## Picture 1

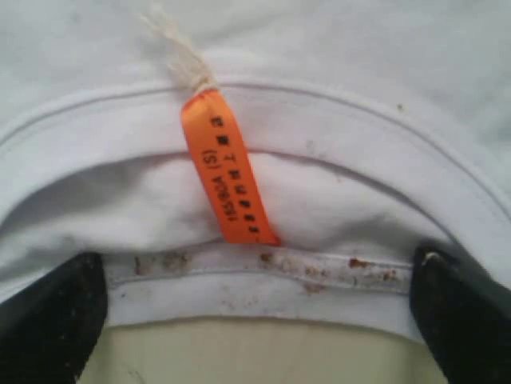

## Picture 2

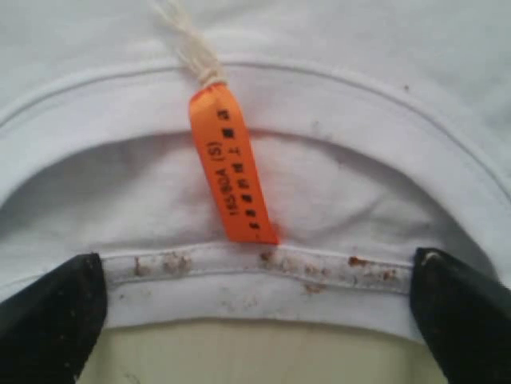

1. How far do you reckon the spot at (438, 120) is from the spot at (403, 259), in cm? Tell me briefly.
~4.4 centimetres
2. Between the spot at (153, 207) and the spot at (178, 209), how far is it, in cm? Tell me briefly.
roughly 0.8 centimetres
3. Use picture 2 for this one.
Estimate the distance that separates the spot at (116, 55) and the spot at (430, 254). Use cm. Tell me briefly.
Best guess: 10.4 centimetres.
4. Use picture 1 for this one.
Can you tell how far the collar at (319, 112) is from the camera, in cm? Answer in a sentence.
I'd say 11.5 centimetres.
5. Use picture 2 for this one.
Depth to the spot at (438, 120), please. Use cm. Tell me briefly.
Roughly 11.5 centimetres.
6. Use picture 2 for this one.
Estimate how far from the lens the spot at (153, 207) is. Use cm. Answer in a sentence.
That's 11.8 centimetres.
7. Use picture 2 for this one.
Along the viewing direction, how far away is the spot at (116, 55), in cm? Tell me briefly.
Close to 11.2 centimetres.
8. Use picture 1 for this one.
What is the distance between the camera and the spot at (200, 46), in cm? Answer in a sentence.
The depth is 11.1 centimetres.
